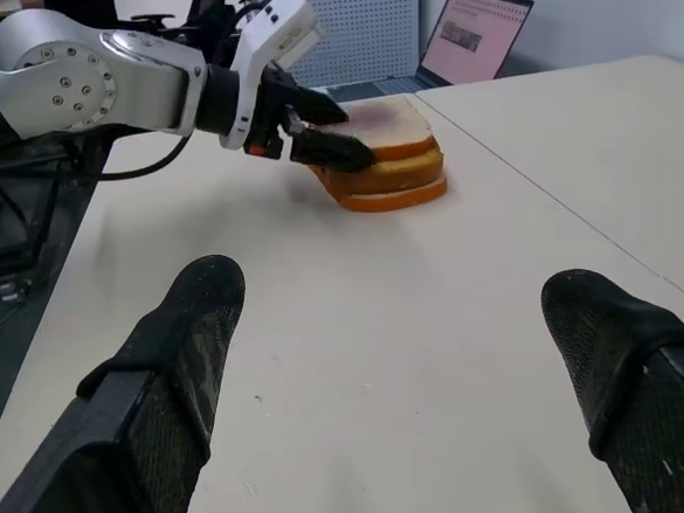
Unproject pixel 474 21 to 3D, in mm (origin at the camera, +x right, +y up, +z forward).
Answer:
(294, 523, 1011)

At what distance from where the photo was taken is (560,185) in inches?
15.40

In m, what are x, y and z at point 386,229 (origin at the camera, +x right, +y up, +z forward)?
(0.034, 0.021, 0.353)

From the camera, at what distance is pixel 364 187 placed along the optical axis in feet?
1.21

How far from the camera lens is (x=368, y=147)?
1.177 feet

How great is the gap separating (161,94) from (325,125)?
0.525 ft

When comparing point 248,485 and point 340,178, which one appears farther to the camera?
point 340,178

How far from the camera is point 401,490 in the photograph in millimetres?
189

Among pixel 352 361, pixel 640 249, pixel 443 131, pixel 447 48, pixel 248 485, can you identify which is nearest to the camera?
pixel 248 485

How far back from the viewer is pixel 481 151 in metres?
0.46

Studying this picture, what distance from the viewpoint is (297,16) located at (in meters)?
0.29

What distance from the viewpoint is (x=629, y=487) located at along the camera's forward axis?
73 mm

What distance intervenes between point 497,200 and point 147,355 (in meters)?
0.35

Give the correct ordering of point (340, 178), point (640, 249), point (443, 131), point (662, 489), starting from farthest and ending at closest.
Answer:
point (443, 131) > point (340, 178) > point (640, 249) > point (662, 489)

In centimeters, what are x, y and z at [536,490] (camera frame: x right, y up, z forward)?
(7.7, -9.2, 17.8)

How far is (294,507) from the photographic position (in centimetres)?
18.7

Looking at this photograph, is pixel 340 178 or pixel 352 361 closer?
pixel 352 361

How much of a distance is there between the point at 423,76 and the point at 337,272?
1.00 metres

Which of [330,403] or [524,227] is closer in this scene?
[330,403]

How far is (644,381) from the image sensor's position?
0.226 ft

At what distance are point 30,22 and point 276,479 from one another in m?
0.28

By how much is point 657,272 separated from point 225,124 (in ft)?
1.01

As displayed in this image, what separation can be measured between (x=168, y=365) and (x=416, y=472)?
160 mm
